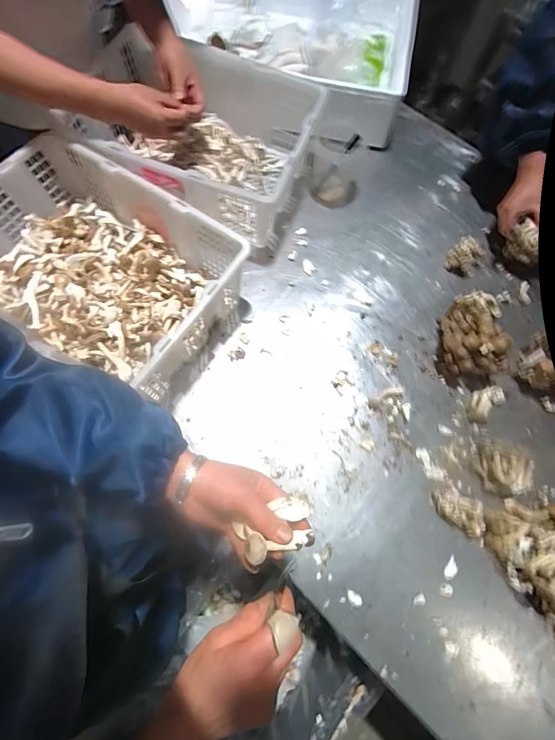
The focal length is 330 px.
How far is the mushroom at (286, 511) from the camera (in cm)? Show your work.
Edges: (270, 510), (309, 505)
Real size ≈ 4.0 cm
Size in pixels = √((309 - 270)² + (510 - 505)²) = 39 px
Depth = focal length × real size / size in pixels = 330 × 4.0 / 39 = 33.8 cm
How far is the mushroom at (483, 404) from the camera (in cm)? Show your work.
Edges: (499, 386), (469, 420)
Real size ≈ 9.2 cm
Size in pixels = √((499 - 469)² + (420 - 386)²) = 45 px
Depth = focal length × real size / size in pixels = 330 × 9.2 / 45 = 67.5 cm
